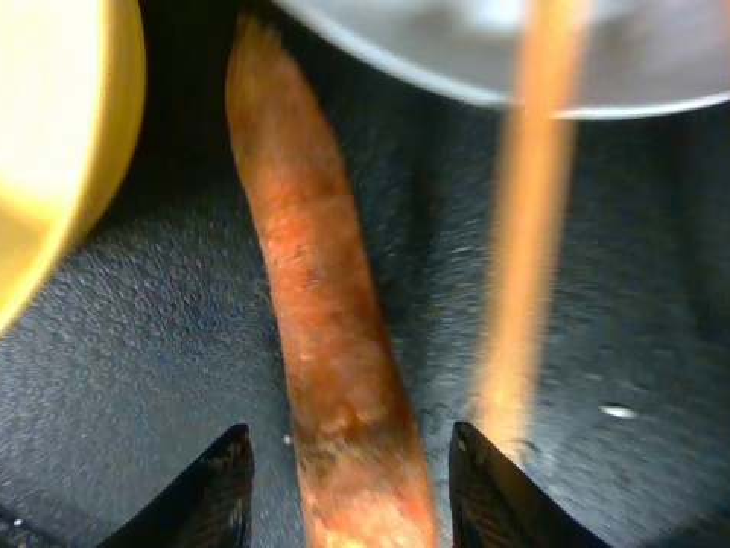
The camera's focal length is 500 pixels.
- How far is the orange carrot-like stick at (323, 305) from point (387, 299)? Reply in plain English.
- That's roughly 0.025 meters.
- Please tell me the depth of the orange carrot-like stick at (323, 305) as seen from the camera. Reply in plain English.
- Estimated at 0.097 meters.
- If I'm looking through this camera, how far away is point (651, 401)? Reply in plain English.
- Around 0.129 meters.
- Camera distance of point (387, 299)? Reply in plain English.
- Looks like 0.118 meters.
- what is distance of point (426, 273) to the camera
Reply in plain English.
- That's 0.117 meters.
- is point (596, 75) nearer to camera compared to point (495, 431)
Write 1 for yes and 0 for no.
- 1
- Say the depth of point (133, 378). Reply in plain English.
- Maybe 0.119 meters.
